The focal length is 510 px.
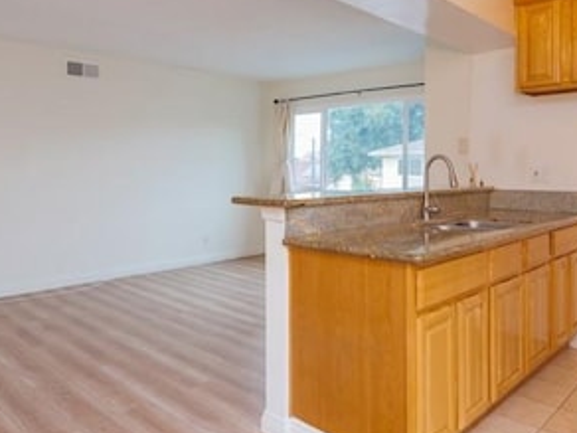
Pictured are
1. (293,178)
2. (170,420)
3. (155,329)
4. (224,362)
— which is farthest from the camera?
(293,178)

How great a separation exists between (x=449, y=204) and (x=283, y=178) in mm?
3723

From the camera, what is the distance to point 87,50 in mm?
4998

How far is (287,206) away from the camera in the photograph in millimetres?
2228

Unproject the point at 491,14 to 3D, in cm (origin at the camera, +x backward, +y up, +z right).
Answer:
(-313, 126, 124)

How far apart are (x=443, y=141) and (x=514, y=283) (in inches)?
70.6

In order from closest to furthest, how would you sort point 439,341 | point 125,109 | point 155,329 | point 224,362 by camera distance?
point 439,341 < point 224,362 < point 155,329 < point 125,109

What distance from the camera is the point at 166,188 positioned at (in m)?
6.04

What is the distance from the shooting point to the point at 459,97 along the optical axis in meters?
4.00

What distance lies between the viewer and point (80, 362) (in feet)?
10.5

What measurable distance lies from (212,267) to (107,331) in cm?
244

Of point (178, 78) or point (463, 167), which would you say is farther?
point (178, 78)

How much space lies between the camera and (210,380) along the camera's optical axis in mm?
2997

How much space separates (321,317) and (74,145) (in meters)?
3.92

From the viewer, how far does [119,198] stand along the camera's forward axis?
558 centimetres

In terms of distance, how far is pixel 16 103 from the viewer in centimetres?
465

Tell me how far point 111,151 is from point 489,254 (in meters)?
4.29

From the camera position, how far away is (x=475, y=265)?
2.28 metres

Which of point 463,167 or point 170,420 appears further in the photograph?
point 463,167

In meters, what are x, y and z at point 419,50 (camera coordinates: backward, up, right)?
(-5.13, 1.72, 1.32)

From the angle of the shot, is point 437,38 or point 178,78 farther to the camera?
point 178,78

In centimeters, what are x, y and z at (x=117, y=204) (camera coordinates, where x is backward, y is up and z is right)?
(-556, 16, -193)

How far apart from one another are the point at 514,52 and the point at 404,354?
2681 mm
